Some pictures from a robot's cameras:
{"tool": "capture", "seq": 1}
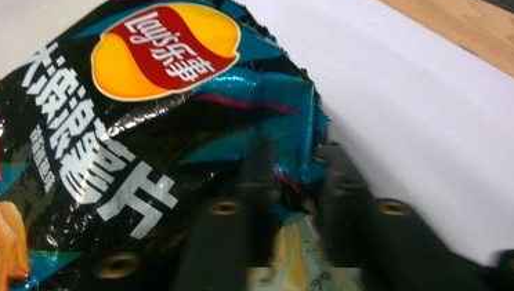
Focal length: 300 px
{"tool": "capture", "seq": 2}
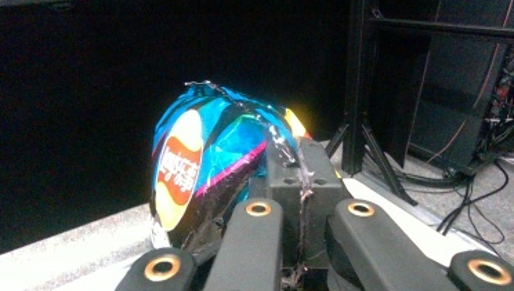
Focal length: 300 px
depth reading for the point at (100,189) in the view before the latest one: 0.10 m.
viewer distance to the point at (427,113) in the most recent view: 1.34 m.
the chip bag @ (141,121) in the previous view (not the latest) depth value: 0.10 m.
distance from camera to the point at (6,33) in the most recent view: 0.78 m.
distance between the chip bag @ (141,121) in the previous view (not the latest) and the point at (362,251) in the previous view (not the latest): 0.07 m.
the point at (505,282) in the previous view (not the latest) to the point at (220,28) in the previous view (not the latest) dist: 0.11 m.
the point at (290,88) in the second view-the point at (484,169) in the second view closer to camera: The point at (290,88) in the second view.
